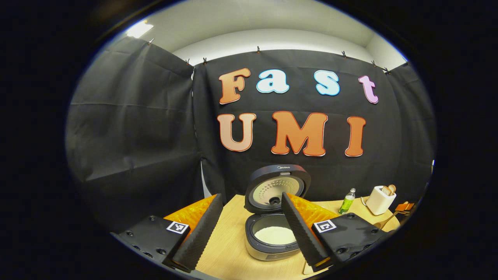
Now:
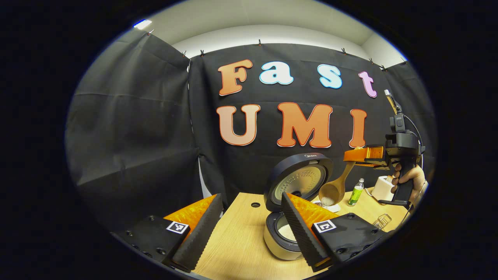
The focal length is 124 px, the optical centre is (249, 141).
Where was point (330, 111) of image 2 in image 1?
[325, 119]
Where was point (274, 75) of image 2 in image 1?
[271, 84]
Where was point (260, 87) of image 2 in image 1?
[256, 96]
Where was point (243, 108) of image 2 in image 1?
[241, 116]
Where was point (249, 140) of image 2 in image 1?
[246, 147]
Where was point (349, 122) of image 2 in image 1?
[345, 130]
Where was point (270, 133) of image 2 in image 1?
[265, 141]
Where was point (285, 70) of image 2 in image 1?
[282, 78]
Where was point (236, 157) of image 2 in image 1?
[234, 161]
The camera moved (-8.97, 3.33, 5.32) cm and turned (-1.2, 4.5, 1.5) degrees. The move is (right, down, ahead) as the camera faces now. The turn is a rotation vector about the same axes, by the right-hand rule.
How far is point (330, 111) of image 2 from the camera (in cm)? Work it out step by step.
Same point in image 1: (325, 119)
Lens distortion: too large to triangulate
Depth ≈ 65.1 cm
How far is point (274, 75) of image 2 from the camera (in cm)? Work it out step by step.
Same point in image 1: (271, 84)
Lens distortion: too large to triangulate
Depth ≈ 71.2 cm
